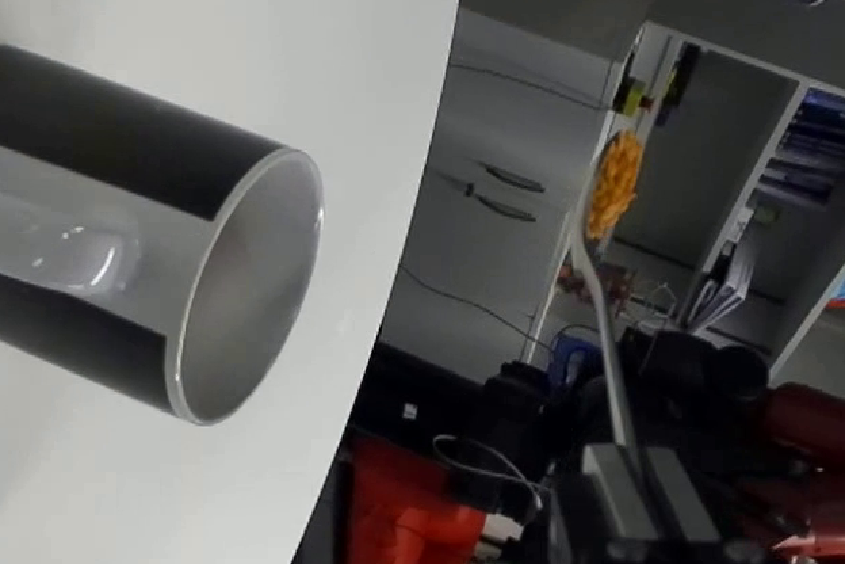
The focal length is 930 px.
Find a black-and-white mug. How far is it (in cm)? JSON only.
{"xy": [92, 221], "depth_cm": 21.7}
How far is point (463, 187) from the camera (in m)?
2.556
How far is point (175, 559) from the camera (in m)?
0.587
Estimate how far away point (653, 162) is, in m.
2.734
